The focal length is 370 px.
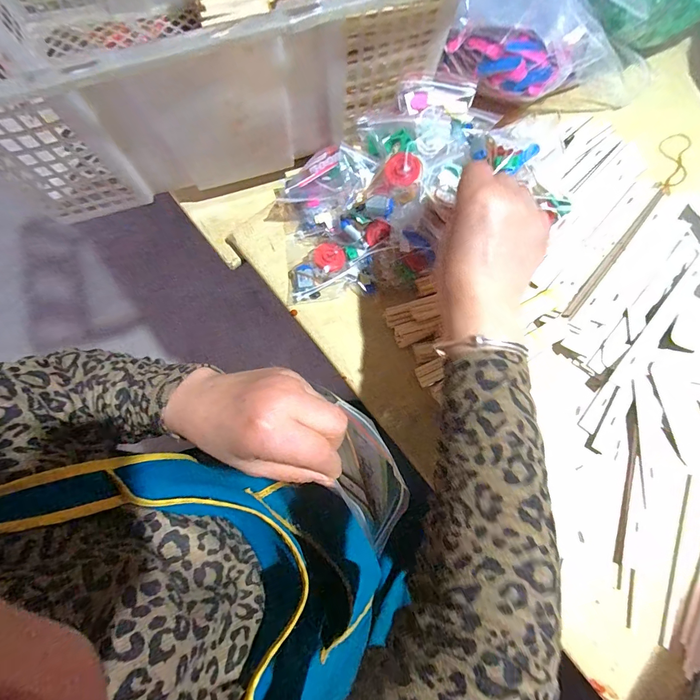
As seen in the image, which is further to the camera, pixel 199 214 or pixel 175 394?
pixel 199 214

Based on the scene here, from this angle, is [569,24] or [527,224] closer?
[527,224]

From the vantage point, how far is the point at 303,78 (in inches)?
13.15

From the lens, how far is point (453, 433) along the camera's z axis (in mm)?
250

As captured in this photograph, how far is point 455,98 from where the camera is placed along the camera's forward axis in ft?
1.262

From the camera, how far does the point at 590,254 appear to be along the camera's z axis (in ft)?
1.282

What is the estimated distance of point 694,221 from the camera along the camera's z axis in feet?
1.325

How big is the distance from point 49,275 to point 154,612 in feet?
4.965

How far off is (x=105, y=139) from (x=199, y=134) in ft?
0.263

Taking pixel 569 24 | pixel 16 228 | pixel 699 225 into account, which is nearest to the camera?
pixel 569 24

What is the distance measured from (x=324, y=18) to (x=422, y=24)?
0.098 meters

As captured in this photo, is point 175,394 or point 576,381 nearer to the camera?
point 175,394

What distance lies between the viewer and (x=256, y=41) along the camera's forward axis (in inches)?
10.99

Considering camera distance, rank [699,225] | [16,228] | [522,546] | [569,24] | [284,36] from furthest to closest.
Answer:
[16,228], [699,225], [569,24], [284,36], [522,546]

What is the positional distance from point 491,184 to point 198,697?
1.213ft

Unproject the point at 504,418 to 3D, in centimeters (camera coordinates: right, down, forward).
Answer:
(9.9, 4.4, 23.8)

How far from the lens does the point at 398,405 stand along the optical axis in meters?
0.375

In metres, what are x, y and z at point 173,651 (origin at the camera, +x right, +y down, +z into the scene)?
(-0.092, 0.158, 0.193)

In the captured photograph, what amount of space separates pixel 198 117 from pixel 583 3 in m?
0.410

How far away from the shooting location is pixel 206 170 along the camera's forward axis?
40.3 cm

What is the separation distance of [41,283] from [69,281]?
0.116 meters

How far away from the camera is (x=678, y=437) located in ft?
1.171

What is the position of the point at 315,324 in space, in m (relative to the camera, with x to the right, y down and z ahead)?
(-0.037, -0.027, 0.396)
